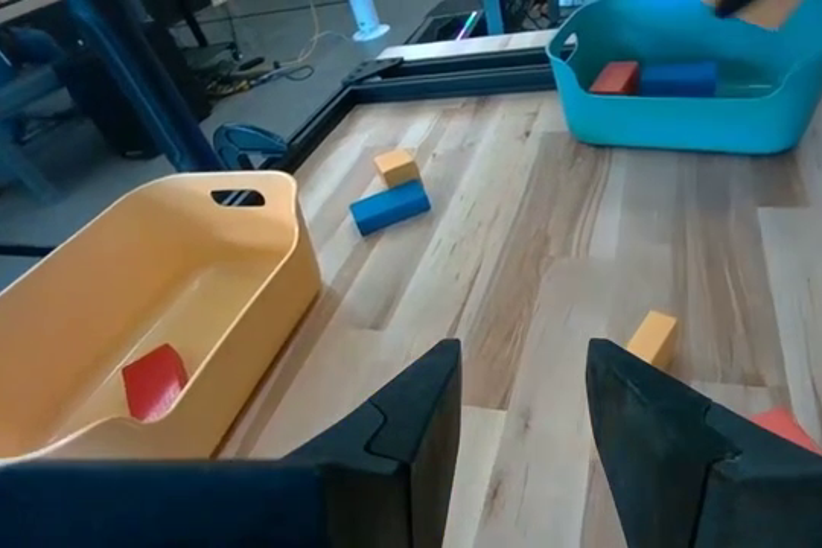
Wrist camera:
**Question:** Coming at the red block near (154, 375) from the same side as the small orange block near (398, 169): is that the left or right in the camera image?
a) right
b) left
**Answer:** a

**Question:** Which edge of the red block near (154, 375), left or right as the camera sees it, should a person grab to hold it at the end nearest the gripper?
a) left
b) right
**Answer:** b

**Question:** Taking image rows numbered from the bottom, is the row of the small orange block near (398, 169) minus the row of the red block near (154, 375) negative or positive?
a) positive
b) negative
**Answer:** a

